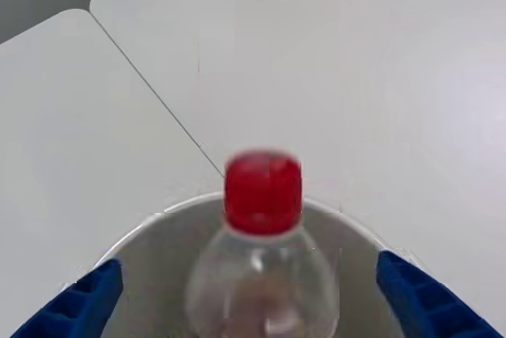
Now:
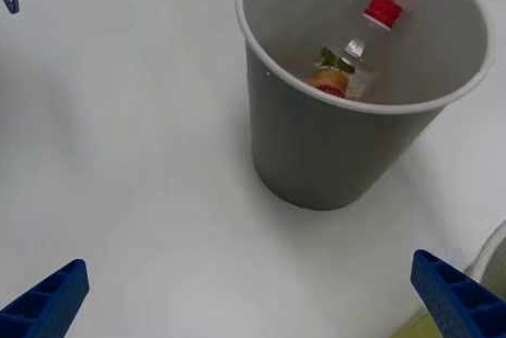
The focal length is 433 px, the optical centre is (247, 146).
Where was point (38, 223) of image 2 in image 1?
out of view
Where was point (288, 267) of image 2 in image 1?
out of view
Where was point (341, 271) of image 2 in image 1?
out of view
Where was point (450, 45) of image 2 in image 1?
[397, 328]
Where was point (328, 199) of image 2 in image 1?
out of view
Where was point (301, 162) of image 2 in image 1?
out of view
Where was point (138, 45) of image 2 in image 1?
[21, 273]
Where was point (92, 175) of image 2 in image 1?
out of view
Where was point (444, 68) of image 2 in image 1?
out of view
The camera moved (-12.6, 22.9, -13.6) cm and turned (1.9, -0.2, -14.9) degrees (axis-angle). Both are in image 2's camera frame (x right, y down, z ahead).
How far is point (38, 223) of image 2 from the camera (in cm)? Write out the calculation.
Match in image 1: out of view, so can't triangulate
Depth by eye ≈ 45.8 cm
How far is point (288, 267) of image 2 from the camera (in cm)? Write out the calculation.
Match in image 1: out of view, so can't triangulate
Depth by eye ≈ 45.6 cm
